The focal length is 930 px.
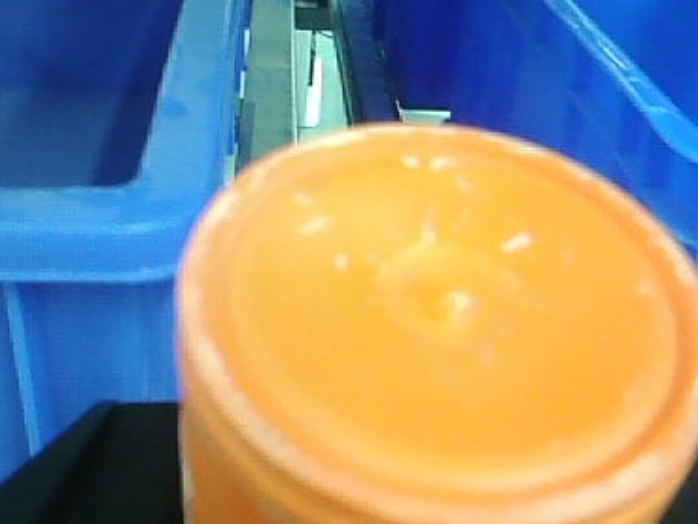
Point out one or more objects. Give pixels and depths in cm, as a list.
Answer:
- orange cylinder [445,349]: 7.8 cm

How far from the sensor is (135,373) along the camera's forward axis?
0.231 metres

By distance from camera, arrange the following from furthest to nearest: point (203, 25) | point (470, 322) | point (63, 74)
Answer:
point (63, 74) → point (203, 25) → point (470, 322)

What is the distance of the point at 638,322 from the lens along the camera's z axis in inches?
3.22

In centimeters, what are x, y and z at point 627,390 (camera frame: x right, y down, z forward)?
(2.3, 1.0, 7.7)

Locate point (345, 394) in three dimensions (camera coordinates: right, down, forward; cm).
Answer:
(0.0, 1.0, 7.4)

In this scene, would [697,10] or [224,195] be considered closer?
[224,195]

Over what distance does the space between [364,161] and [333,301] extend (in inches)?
0.67

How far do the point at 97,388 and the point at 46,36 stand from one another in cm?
47.1

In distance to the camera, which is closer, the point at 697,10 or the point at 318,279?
the point at 318,279

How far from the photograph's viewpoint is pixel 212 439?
7.7 cm

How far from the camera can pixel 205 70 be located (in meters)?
0.266

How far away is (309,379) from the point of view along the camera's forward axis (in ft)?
0.246

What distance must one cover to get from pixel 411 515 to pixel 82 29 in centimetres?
62.4

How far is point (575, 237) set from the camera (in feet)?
0.287

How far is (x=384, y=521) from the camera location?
0.233 feet

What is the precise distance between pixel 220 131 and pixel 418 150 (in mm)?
162

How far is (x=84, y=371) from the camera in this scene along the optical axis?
229 millimetres
